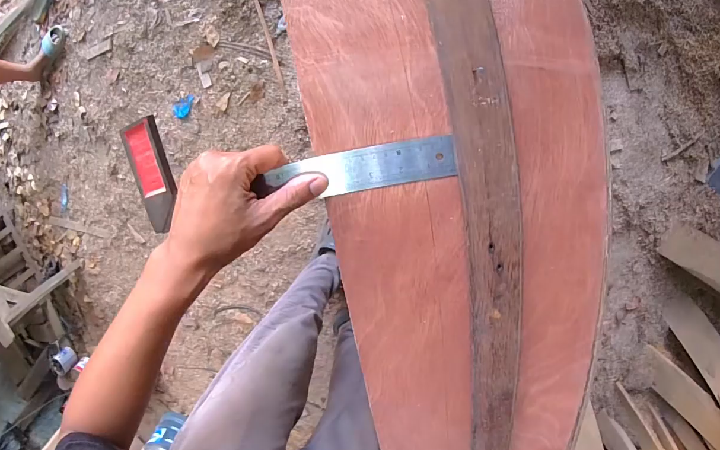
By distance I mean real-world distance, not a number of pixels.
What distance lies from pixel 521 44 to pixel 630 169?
105.1 centimetres

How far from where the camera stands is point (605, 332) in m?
1.14

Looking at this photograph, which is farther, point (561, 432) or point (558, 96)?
point (561, 432)

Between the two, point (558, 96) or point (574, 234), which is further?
point (574, 234)

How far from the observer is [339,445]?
1.848ft

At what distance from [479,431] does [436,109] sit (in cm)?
35.8

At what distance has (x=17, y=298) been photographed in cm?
92.9

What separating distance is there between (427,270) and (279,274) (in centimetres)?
90.0

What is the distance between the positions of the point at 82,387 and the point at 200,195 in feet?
0.67

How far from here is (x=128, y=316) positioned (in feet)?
0.84

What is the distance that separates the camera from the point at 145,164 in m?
0.31

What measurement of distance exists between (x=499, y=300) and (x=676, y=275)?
124.5cm

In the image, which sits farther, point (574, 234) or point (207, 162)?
point (574, 234)

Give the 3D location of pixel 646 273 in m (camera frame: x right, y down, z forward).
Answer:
(1.108, 0.139, 1.080)

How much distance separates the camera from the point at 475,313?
0.33 metres

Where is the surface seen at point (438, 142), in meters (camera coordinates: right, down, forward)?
(0.065, -0.070, 0.296)

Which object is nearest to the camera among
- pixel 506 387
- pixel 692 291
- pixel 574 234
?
pixel 574 234

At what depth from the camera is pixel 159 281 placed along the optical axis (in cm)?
26.6

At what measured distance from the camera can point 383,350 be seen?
1.177ft

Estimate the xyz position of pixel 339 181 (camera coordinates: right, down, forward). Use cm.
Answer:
(-1.7, -3.8, 31.4)

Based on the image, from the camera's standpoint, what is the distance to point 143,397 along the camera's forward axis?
261 millimetres

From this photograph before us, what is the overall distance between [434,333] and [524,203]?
0.512ft

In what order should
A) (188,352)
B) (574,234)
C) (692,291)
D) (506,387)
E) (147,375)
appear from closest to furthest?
1. (147,375)
2. (574,234)
3. (506,387)
4. (692,291)
5. (188,352)
